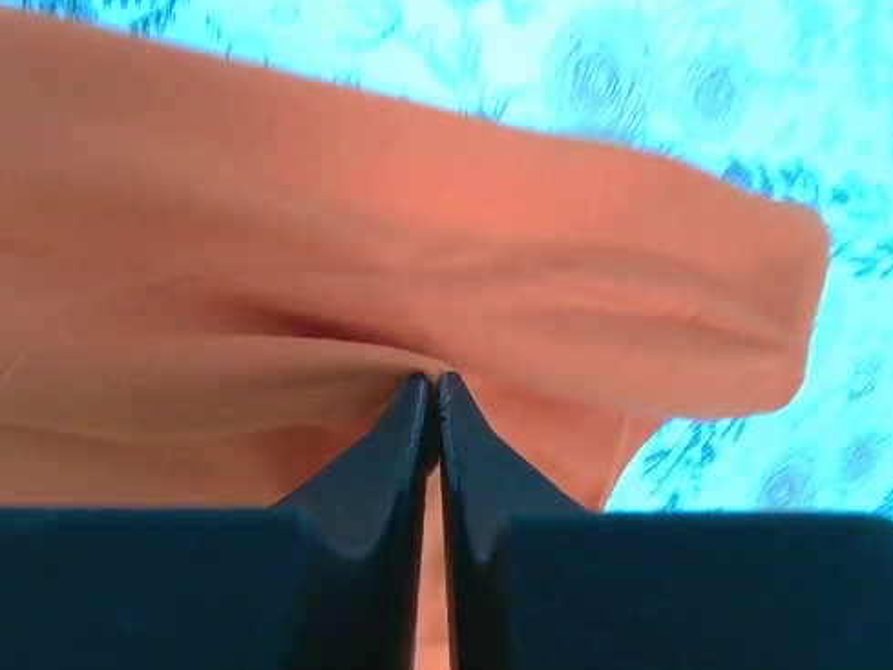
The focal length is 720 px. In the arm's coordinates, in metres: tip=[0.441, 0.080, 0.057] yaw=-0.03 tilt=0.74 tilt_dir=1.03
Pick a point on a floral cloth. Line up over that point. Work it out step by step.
Floral cloth: pixel (793, 20)
Going straight down, the gripper lands at: (395, 355)
Gap right in the image ≈ 0.141 m
Gap up in the image ≈ 0.084 m
Image right, in the arm's axes = (cos(yaw), sin(yaw)) = (cos(-0.03), sin(-0.03)) = (1.000, -0.030)
Image up, in the arm's axes = (-sin(yaw), cos(yaw)) = (0.030, 1.000)
Move = gap right · image right + gap up · image up = 0.141 · (1.000, -0.030) + 0.084 · (0.030, 1.000) = (0.144, 0.080) m
New position = tip + move = (0.441, 0.080) + (0.144, 0.080) = (0.585, 0.160) m
Length of the move = √(0.144² + 0.080²) = 0.165 m
Lined up already (within 0.02 m)? 0.165 ≥ 0.02, so no
